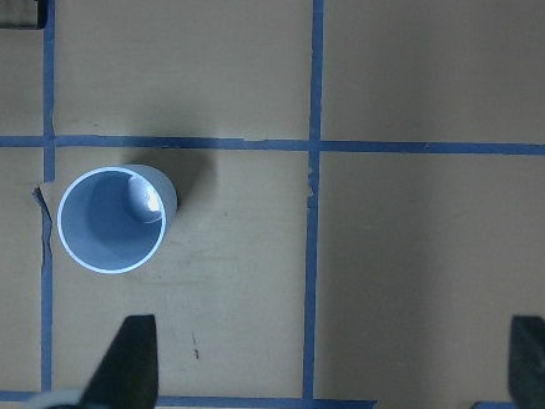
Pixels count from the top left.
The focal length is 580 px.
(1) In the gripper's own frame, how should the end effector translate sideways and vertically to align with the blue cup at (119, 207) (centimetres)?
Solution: Shift 16.4 centimetres to the left and 6.1 centimetres down.
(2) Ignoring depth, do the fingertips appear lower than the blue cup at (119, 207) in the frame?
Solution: Yes.
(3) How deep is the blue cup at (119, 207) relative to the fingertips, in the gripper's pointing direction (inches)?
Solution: 14.1 inches in the pointing direction.
